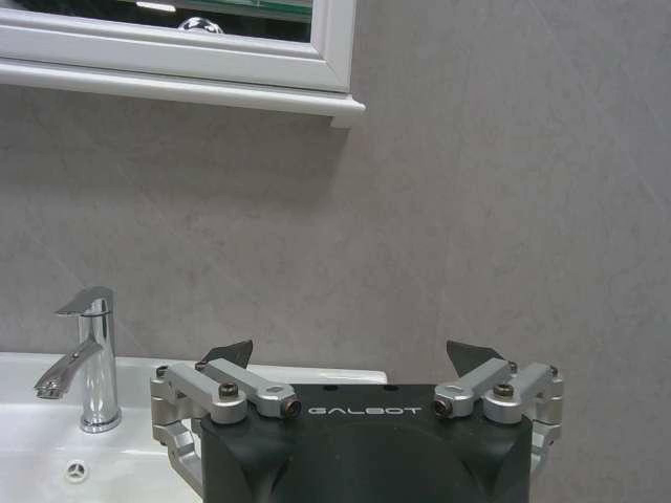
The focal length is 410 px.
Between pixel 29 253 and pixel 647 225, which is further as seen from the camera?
pixel 647 225

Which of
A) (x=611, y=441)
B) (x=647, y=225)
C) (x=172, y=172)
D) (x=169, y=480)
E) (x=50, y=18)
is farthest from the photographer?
(x=611, y=441)

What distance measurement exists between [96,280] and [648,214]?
84.8cm

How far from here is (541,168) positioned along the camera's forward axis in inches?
24.09

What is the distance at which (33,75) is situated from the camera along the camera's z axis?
436mm

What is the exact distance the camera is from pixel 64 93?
544 millimetres

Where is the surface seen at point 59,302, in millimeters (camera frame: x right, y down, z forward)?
(-395, 70, 591)

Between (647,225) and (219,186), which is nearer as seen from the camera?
(219,186)

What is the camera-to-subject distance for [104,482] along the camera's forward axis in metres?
0.50

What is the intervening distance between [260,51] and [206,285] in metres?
0.33

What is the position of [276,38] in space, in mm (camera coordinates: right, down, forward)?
(-64, -260, 487)

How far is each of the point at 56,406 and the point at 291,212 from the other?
43.9 centimetres

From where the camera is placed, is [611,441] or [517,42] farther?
[611,441]

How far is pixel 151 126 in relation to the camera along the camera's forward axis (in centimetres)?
56.0

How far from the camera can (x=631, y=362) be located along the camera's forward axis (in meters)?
0.68

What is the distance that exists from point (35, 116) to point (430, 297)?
2.018ft

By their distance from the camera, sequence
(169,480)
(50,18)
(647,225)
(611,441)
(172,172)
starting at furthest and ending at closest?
(611,441), (647,225), (172,172), (169,480), (50,18)

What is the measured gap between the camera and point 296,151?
581mm

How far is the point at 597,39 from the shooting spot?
58.7cm

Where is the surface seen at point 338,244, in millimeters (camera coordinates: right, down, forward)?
(13, -15, 609)

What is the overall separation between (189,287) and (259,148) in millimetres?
228

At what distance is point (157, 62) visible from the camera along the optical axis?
1.457 ft

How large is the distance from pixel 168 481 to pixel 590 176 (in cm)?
73.5
